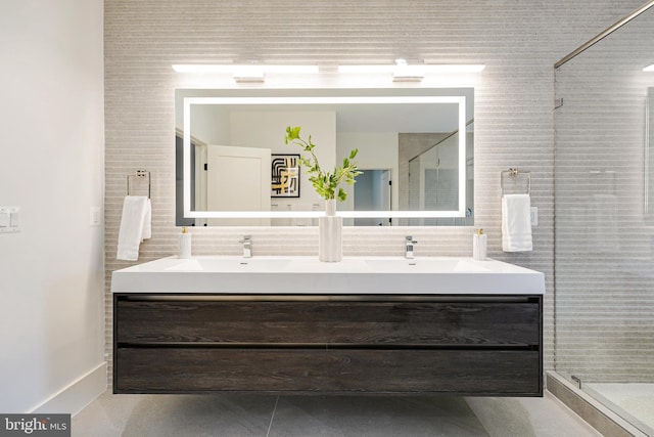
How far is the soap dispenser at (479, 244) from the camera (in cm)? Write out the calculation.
Opposite edges: (479, 228), (479, 260)
Actual size ≈ 17.3 cm
Apparent size = 260 - 228 = 32 px
Focal length ≈ 380 px
Distance from the camera = focal length × actual size / apparent size = 380 × 17.3 / 32 = 205.4 cm
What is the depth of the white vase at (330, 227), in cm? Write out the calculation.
Opposite edges: (330, 199), (330, 262)
Actual size ≈ 33.2 cm
Apparent size = 262 - 199 = 63 px
Distance from the camera = focal length × actual size / apparent size = 380 × 33.2 / 63 = 200.3 cm
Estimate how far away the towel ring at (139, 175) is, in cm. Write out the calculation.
Opposite edges: (148, 170), (148, 198)
Actual size ≈ 16.1 cm
Apparent size = 198 - 170 = 28 px
Distance from the camera = focal length × actual size / apparent size = 380 × 16.1 / 28 = 218.5 cm
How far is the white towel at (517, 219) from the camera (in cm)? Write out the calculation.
Opposite edges: (517, 194), (516, 252)
Actual size ≈ 31.8 cm
Apparent size = √((517 - 516)² + (252 - 194)²) = 58 px
Distance from the camera = focal length × actual size / apparent size = 380 × 31.8 / 58 = 208.3 cm
